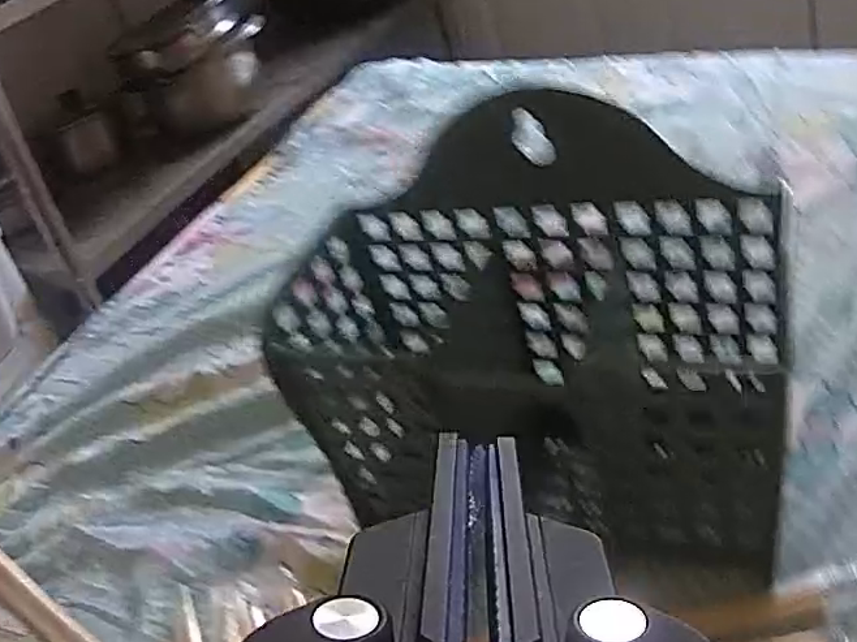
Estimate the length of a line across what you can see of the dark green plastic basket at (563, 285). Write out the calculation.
Actual size ≈ 18.7 cm
Edge pixels: (286, 284), (787, 348)
Apparent size = √((787 - 286)² + (348 - 284)²) = 505 px
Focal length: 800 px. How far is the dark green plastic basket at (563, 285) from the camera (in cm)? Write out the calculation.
Depth = focal length · actual size / apparent size = 800 · 18.7 / 505 = 29.6 cm
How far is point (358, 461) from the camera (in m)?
0.298
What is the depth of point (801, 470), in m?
0.296
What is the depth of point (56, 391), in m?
0.473
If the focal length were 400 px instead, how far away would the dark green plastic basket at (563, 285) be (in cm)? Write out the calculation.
Depth = focal length · actual size / apparent size = 400 · 18.7 / 505 = 14.8 cm
